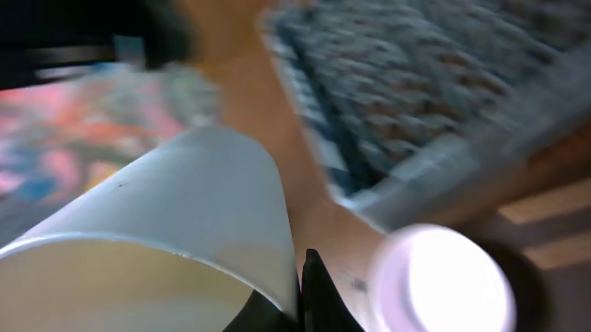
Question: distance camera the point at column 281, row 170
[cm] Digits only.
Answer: 56.5

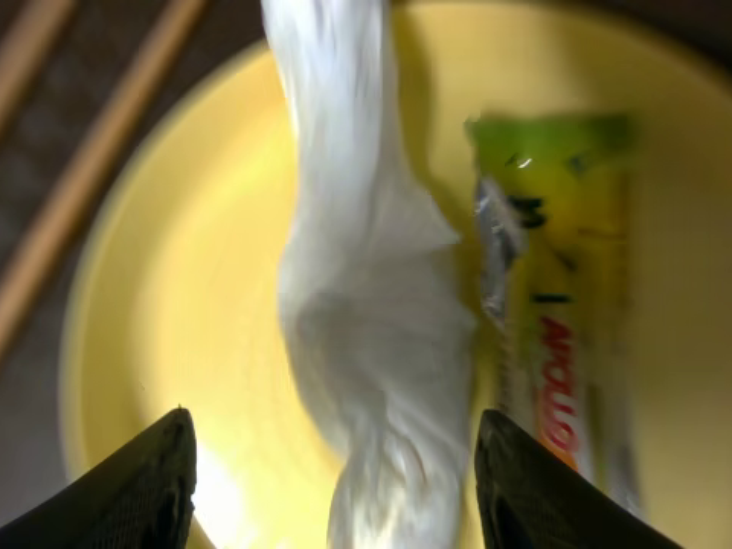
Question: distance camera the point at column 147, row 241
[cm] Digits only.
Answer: 13.5

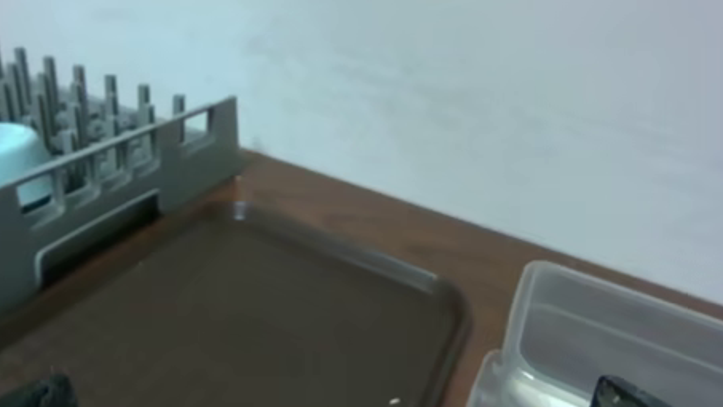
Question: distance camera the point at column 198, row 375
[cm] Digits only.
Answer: 35.8

